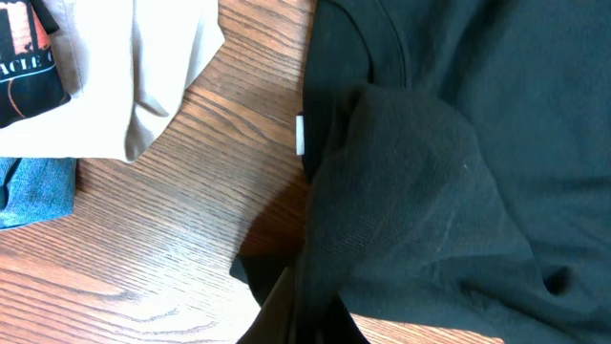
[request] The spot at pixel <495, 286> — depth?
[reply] 25.0 cm.
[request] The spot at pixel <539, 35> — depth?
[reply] 20.1 cm.
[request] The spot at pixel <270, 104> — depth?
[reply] 20.5 cm.
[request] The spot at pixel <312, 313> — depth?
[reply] 6.7 cm.
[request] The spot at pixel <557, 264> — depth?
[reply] 24.9 cm.
